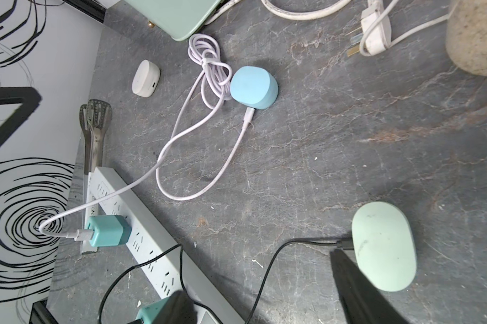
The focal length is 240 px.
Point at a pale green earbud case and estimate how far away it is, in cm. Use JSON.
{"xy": [384, 246], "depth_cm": 18.8}
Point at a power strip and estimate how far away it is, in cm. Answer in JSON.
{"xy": [148, 239], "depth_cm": 32.3}
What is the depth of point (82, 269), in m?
0.46
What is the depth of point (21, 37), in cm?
55.8
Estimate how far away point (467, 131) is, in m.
0.20
